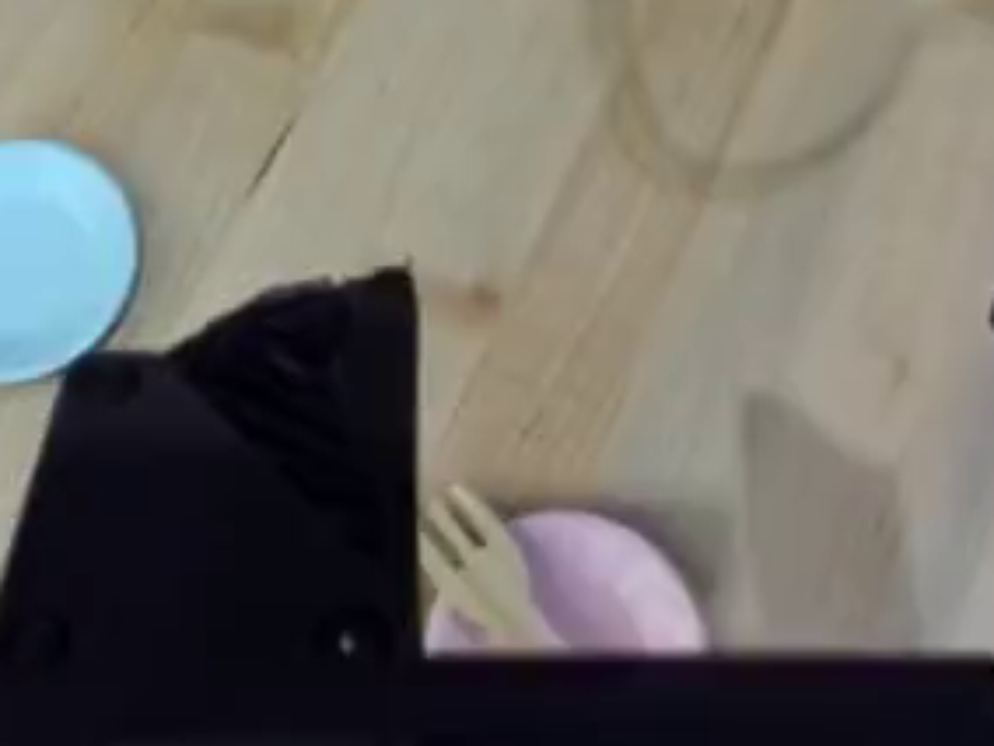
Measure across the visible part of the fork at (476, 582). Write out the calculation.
True span ~ 2.5 cm
Endpoints: (448, 601), (523, 554)
Span in the image = sqrt((523 - 448)**2 + (601 - 554)**2) = 89 px
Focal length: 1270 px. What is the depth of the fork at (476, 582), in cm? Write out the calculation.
Distance from the camera = focal length * true span / span in the image = 1270 * 2.5 / 89 = 35.7 cm
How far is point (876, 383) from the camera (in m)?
0.395
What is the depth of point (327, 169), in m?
0.420
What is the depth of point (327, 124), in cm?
42.6
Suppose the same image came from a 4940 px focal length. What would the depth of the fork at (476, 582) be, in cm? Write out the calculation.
Distance from the camera = focal length * true span / span in the image = 4940 * 2.5 / 89 = 138.8 cm
